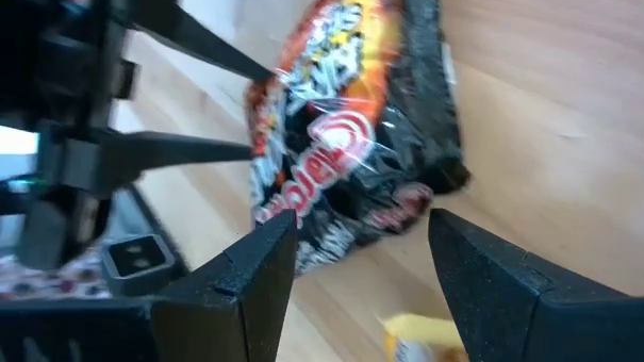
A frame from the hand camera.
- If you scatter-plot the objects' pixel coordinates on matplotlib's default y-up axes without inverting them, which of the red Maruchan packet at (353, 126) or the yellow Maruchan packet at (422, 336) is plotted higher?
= the yellow Maruchan packet
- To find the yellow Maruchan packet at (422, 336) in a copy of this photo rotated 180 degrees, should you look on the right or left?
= left
